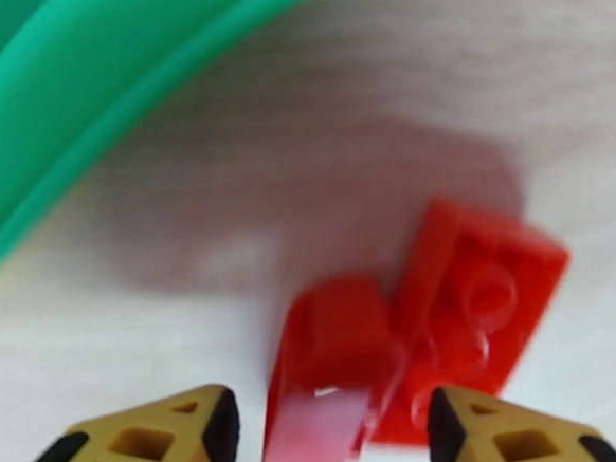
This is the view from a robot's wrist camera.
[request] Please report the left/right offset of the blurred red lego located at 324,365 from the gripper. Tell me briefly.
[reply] I'd say 0.3 centimeters to the left.
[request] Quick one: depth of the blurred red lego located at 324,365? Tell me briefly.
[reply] 8.4 centimeters, roughly.
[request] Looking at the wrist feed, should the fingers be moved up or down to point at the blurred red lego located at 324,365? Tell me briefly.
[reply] I'd say up.
